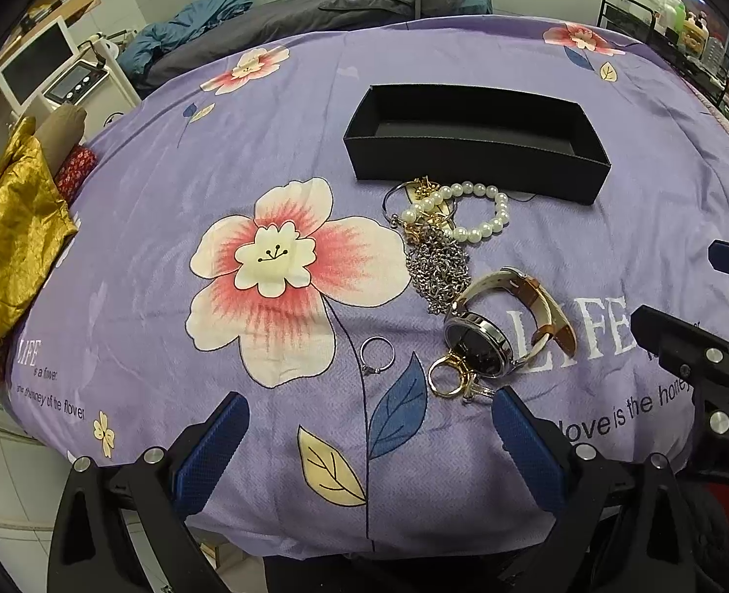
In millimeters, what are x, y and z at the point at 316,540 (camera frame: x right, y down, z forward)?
(-29, 141, 131)

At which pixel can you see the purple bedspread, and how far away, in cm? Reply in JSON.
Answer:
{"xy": [126, 248], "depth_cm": 24.4}

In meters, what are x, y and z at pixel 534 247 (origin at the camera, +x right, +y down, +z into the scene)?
(0.111, -0.033, 0.174)

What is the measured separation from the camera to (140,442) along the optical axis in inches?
6.14

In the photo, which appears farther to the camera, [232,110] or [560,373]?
[232,110]

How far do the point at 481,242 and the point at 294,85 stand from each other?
0.34 m

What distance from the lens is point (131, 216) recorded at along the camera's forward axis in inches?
10.52

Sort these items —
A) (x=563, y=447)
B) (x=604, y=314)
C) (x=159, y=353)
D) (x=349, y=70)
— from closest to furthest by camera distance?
(x=563, y=447)
(x=604, y=314)
(x=159, y=353)
(x=349, y=70)

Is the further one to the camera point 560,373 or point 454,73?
point 454,73

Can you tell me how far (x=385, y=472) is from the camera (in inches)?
5.40

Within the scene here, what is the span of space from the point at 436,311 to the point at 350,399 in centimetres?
6.9

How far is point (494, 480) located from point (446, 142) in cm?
20.8

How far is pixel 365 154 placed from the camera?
0.21 m

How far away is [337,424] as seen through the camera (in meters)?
0.15

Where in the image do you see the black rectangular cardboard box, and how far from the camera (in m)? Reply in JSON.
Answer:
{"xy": [475, 166], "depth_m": 0.190}

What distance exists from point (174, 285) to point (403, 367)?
0.616ft

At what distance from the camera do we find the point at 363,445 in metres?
0.14

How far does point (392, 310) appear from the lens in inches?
6.82

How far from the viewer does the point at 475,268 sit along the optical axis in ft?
0.59
